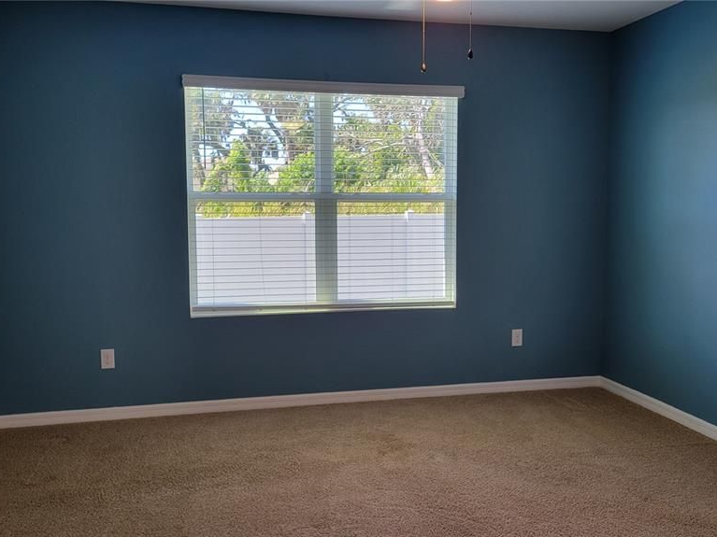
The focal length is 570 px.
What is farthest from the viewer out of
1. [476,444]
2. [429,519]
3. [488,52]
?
[488,52]

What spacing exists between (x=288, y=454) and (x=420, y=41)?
2.55 meters

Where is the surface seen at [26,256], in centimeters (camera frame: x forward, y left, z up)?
(322, 186, 7)

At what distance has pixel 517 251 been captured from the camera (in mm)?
3771

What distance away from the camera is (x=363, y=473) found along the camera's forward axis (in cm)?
265

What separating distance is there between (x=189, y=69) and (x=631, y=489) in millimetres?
3149

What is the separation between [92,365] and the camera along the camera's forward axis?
3.36 m

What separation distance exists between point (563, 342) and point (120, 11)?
3433 millimetres

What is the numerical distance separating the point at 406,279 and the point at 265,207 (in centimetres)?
100

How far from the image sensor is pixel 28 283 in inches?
128

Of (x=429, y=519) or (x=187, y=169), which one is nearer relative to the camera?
(x=429, y=519)

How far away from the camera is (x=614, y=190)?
3796 millimetres

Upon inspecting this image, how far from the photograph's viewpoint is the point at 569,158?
3.78 m

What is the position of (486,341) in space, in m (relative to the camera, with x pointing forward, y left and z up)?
(3.79, -0.86, -0.49)

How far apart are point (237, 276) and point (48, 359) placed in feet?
3.82

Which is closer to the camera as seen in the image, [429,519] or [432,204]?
[429,519]

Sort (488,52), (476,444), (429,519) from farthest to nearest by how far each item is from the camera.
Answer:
(488,52) > (476,444) > (429,519)

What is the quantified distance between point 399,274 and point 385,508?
1648mm

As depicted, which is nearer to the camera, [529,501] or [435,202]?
[529,501]

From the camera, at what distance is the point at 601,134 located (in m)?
3.82

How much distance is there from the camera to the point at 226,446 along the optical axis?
2964 millimetres

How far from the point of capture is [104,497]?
2461 mm

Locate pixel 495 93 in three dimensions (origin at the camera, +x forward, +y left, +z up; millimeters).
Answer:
(3651, -887, 1125)
